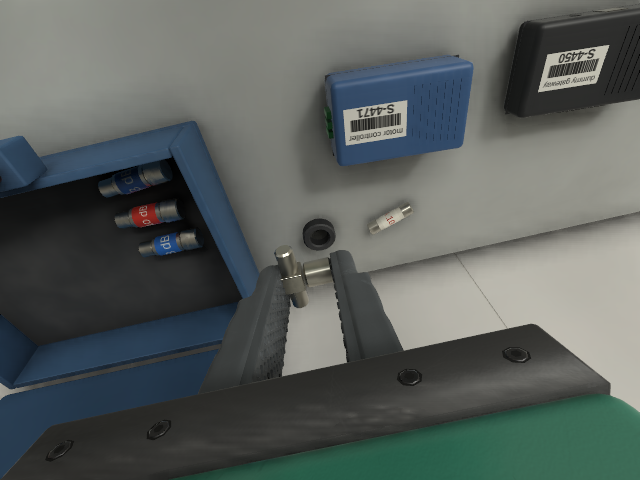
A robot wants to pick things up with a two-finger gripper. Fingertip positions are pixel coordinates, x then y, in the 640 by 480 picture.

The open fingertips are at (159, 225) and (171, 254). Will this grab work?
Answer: Yes

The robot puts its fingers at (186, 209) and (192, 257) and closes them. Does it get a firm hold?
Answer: No

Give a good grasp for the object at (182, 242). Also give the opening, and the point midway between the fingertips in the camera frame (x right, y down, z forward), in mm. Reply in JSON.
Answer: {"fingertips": [[137, 246], [208, 233]], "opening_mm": 74, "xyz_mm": [-150, 0, 339]}

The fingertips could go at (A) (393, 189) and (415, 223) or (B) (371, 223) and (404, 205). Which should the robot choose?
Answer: A

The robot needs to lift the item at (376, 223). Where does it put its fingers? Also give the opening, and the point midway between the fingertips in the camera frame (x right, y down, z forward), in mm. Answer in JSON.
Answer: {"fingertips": [[382, 204], [395, 226]], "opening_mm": 35, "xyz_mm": [76, -26, 368]}

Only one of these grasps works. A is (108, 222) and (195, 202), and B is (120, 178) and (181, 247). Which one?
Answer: A

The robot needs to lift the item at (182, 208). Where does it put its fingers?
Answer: [[143, 195], [161, 226]]

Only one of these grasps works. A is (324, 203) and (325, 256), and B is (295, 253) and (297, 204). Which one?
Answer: A

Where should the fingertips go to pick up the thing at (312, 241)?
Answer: [[294, 236], [343, 227]]

